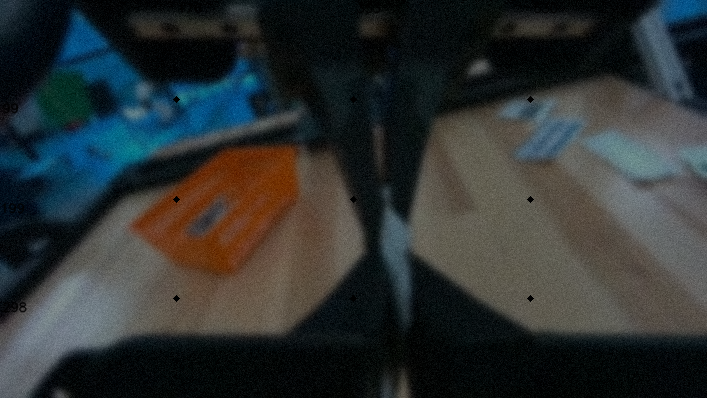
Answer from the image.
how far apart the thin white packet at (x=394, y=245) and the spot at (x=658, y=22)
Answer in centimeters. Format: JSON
{"result_cm": 49.4}
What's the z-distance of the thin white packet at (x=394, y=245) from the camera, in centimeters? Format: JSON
{"result_cm": 9.4}
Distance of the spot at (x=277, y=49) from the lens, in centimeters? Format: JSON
{"result_cm": 11.1}
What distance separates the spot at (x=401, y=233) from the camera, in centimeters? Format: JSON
{"result_cm": 9.5}
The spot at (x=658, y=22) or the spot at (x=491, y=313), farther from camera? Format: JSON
{"result": "spot at (x=658, y=22)"}
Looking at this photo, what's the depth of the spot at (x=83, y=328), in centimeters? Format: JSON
{"result_cm": 33.6}
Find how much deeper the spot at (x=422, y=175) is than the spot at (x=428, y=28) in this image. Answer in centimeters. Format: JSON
{"result_cm": 28.6}
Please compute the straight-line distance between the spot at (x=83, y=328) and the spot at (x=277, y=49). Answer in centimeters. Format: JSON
{"result_cm": 36.5}
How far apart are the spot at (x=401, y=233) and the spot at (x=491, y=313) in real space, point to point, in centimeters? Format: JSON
{"result_cm": 3.4}
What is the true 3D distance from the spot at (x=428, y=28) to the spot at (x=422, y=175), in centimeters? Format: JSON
{"result_cm": 29.1}
